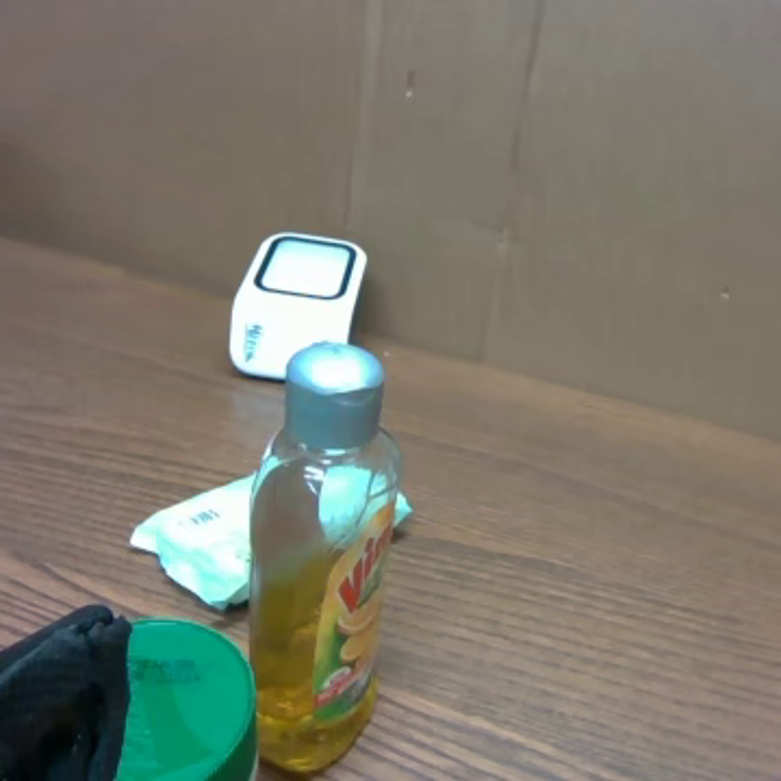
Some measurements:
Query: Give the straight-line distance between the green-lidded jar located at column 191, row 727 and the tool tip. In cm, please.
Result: 13.8
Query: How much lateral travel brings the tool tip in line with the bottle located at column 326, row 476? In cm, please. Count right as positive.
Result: -5.5
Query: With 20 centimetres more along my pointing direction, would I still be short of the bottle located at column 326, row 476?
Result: Nope.
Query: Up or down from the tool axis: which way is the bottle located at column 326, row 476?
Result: down
